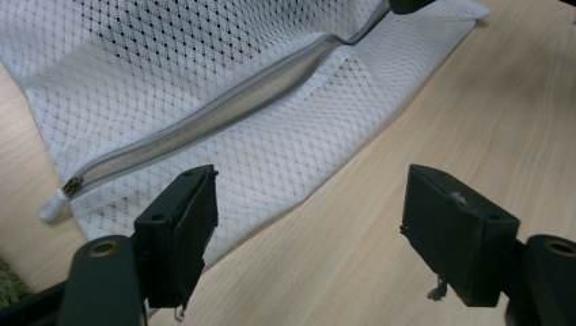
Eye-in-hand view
[INFO] viewer distance to the spot at (360, 208): 174 mm
[INFO] distance from camera to the spot at (205, 59): 189 mm
[INFO] the spot at (307, 63) camera range: 218 mm
[INFO] farther from camera (the spot at (540, 146) vs the spot at (34, 23)): the spot at (540, 146)
[INFO] est. distance the spot at (199, 147) to the spot at (307, 63): 101 mm
[INFO] the spot at (220, 88) z-depth: 190 mm
